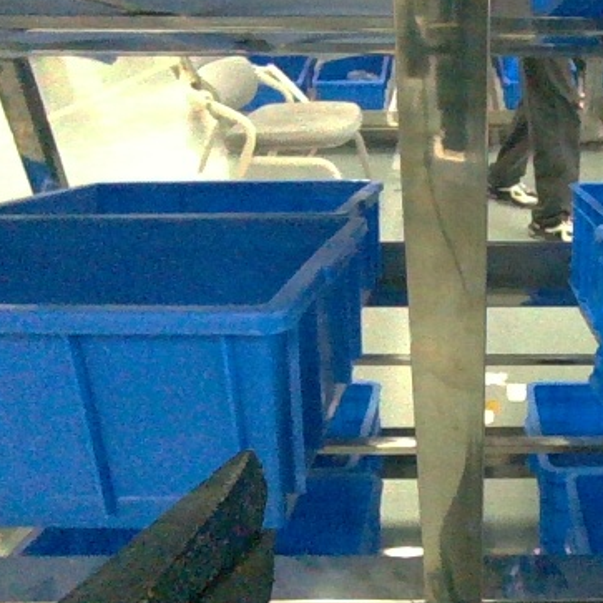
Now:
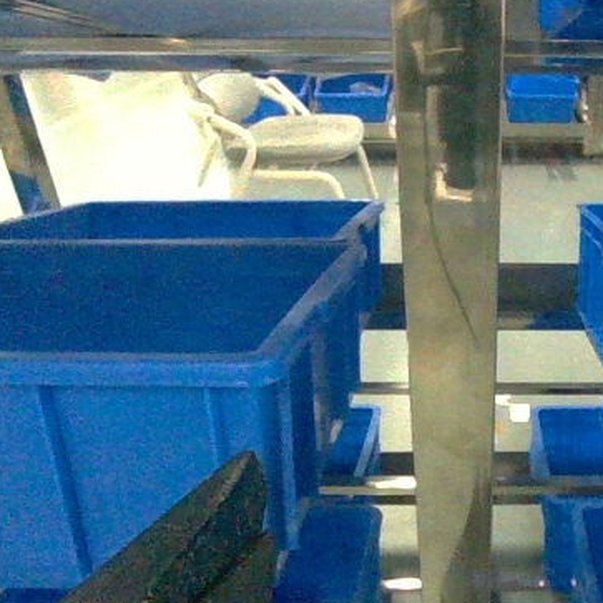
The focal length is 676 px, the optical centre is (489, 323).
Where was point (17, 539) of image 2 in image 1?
[48, 479]
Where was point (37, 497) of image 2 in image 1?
[67, 440]
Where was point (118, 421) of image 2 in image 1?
[141, 368]
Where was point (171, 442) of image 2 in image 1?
[190, 388]
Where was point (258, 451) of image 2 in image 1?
[269, 396]
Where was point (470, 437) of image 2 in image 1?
[464, 370]
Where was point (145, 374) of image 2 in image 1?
[166, 324]
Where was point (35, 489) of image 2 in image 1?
[65, 432]
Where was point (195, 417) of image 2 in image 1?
[211, 365]
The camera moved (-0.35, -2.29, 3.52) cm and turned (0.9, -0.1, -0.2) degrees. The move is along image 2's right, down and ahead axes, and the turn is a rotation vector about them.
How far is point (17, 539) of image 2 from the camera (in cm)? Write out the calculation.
In image 1: (48, 479)
Lens distortion: small
With the camera's turn undone = (48, 479) rotated by (-0.9, 0.1, 0.2) degrees = (47, 488)
Disparity in y = 488 - 539 = -51 px
Pixels from centre = 488 - 323 = 165 px
Depth = (focal length * move down - pixels from centre * move ahead) / disparity = (676 * (-2.29) - 165 * 3.52) / (-51) = (-1548.04 - 580.8) / (-51) = -2128.84 / (-51) = 41.7 cm
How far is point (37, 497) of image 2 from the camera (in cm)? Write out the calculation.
In image 1: (67, 440)
Lens distortion: small
With the camera's turn undone = (67, 440) rotated by (-0.9, 0.1, 0.2) degrees = (67, 449)
Disparity in y = 449 - 497 = -48 px
Pixels from centre = 449 - 323 = 126 px
Depth = (focal length * move down - pixels from centre * move ahead) / disparity = (676 * (-2.29) - 126 * 3.52) / (-48) = (-1548.04 - 443.52) / (-48) = -1991.56 / (-48) = 41.5 cm
